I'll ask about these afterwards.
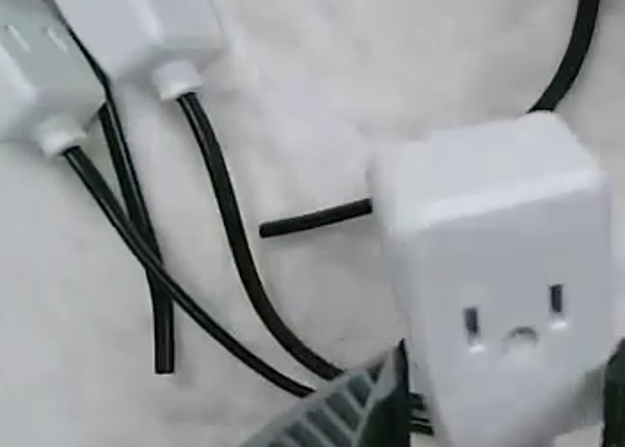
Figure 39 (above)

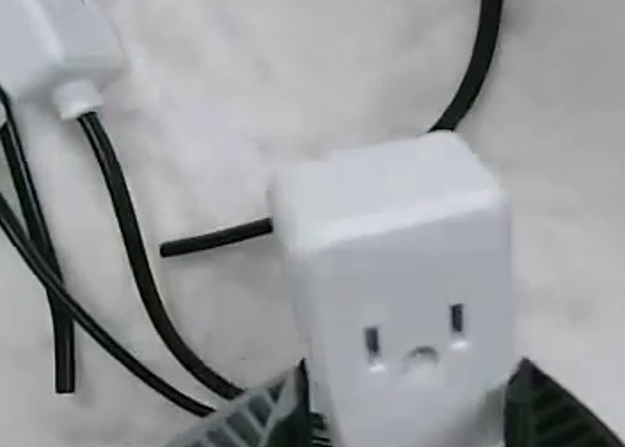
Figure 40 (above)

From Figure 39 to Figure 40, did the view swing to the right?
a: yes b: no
a
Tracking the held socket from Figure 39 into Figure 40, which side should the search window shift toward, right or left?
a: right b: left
b
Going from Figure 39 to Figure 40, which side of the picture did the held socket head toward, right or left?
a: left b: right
a
